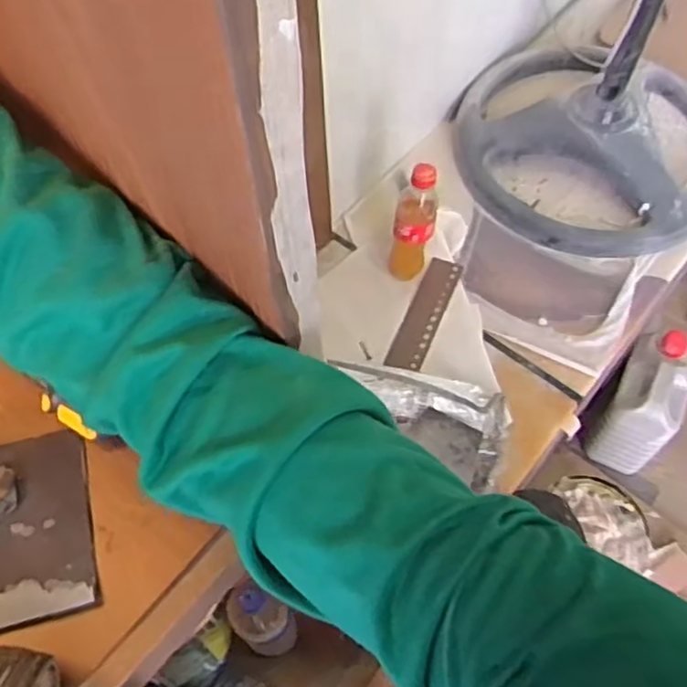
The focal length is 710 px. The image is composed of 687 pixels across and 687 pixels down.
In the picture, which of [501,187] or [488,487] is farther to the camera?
[501,187]

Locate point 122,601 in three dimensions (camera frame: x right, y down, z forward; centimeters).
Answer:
(-12.9, 15.1, 41.4)

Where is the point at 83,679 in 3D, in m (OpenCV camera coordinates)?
(-0.143, 0.185, 0.390)

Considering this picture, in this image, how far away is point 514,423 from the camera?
87.8 centimetres

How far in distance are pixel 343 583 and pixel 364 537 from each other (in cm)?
1.9

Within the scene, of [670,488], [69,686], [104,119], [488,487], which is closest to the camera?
[104,119]

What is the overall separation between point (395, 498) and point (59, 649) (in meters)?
0.25

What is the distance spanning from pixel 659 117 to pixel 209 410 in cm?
107.9

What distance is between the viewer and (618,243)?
39.11 inches

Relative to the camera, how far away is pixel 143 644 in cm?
40.7

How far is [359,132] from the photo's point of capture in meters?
0.97

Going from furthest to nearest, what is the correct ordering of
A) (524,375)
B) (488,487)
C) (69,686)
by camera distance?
(524,375)
(488,487)
(69,686)

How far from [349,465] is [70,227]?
14.6cm

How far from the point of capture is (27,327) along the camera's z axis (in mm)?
296

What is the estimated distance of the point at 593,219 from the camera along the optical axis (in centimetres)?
103.9

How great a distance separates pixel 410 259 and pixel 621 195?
0.34 meters

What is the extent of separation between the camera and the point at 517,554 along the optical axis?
0.24 m

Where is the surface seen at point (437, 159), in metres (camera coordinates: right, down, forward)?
(0.143, -0.281, 1.082)

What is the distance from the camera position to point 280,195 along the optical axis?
0.758 feet

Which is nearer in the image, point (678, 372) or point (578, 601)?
point (578, 601)

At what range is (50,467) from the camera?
1.464 ft

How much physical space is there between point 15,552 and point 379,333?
583 mm

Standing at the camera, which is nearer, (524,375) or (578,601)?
(578,601)
